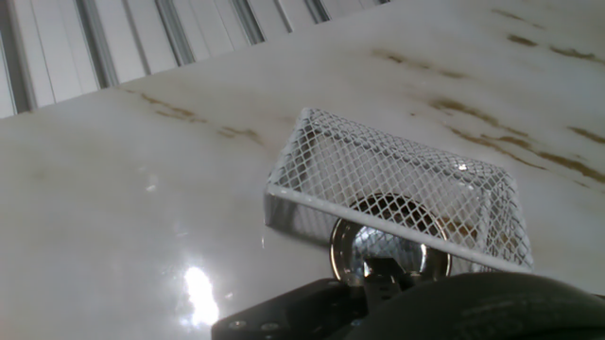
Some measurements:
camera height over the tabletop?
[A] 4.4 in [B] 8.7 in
B
